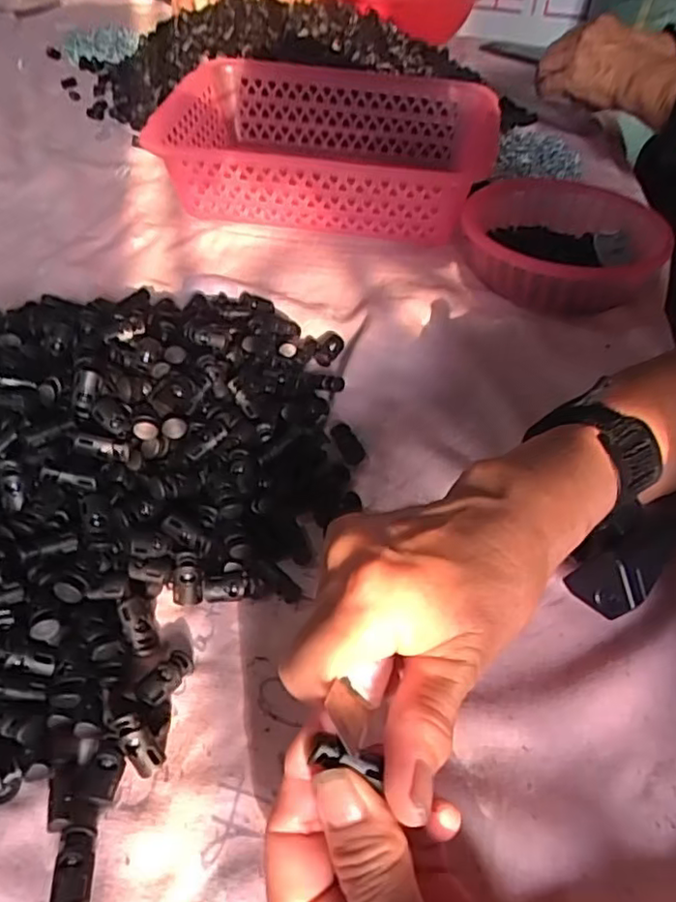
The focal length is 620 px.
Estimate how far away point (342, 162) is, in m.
0.58
